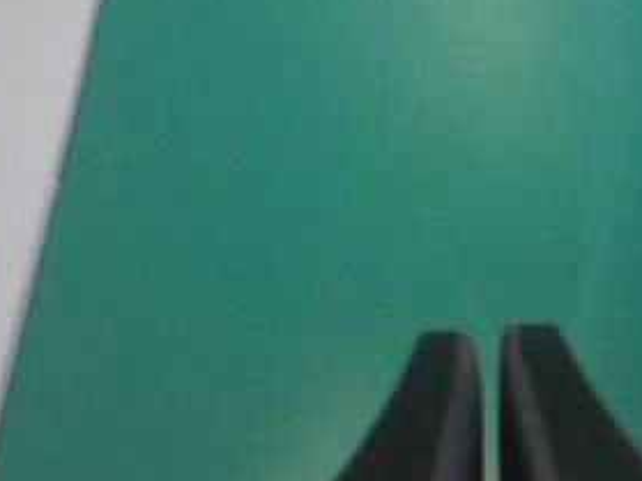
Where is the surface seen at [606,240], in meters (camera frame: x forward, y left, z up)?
(0.307, -0.078, -0.001)

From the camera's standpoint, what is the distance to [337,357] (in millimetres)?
336

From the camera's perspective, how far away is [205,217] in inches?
14.61

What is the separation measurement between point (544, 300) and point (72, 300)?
15.8 centimetres

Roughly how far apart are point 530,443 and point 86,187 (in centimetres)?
32.1

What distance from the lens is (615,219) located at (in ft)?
1.01

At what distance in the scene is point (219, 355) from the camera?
0.35m

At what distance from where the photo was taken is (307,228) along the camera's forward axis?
353mm

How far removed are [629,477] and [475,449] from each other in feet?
0.06

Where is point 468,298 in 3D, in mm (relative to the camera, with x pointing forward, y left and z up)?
(322, -41, -16)

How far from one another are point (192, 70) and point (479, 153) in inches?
4.42

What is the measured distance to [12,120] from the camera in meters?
1.72

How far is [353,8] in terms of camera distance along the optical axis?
1.203 feet

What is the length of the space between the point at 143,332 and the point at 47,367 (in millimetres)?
36

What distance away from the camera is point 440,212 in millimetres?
333

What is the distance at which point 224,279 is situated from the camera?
0.36 metres

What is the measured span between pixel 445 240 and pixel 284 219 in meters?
0.06

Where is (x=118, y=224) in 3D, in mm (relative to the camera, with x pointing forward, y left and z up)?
(387, 65, 6)

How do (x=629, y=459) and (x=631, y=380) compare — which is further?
(x=631, y=380)

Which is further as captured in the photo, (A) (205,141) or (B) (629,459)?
(A) (205,141)
